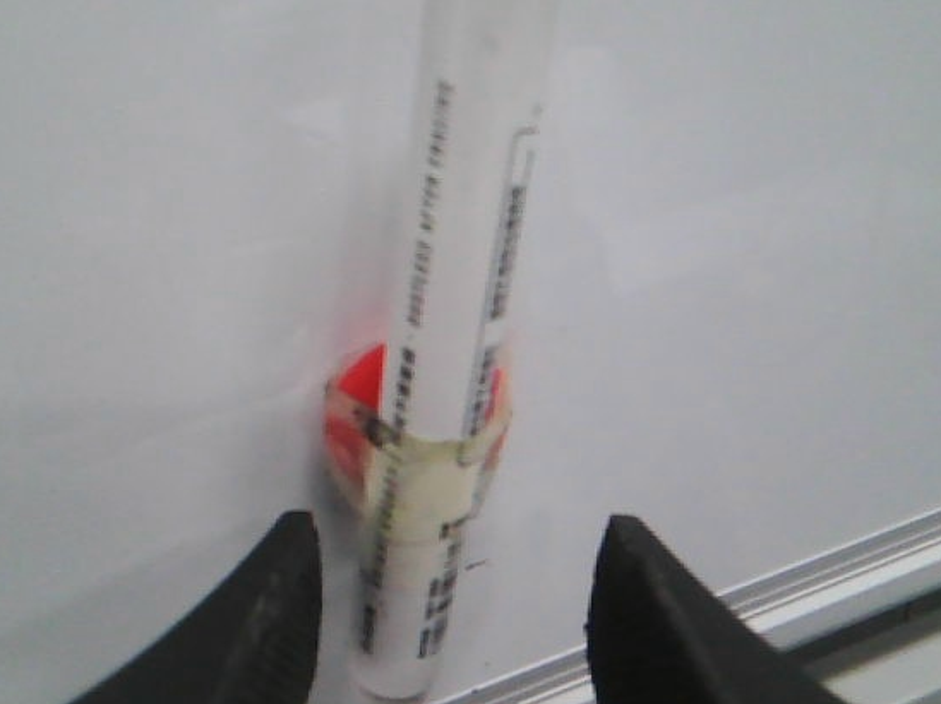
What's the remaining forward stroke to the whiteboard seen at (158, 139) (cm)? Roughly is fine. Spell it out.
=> Two centimetres.
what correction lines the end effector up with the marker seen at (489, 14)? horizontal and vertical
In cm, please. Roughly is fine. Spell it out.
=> Zero centimetres to the right, seven centimetres up.
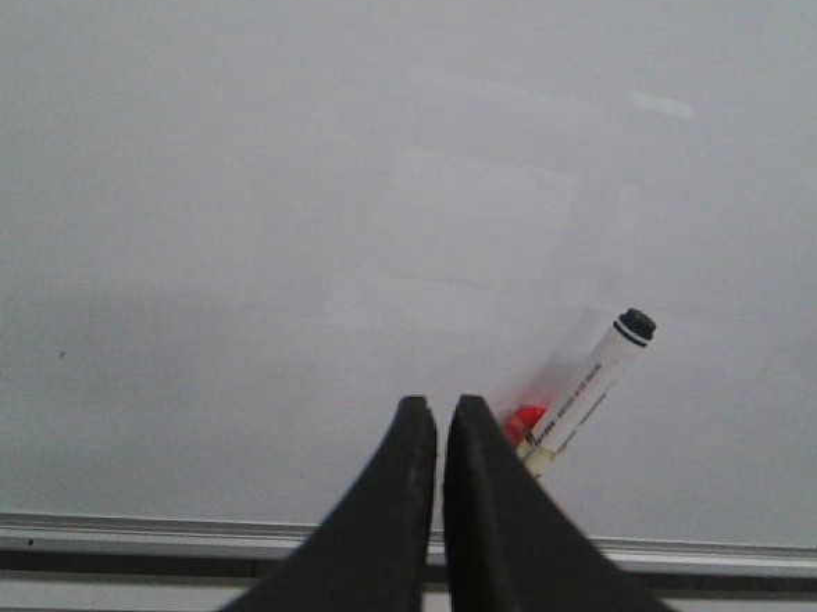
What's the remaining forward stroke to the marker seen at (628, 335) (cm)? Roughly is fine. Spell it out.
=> Thirteen centimetres.
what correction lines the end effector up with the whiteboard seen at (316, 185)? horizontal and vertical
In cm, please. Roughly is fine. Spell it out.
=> Four centimetres to the left, one centimetre up.
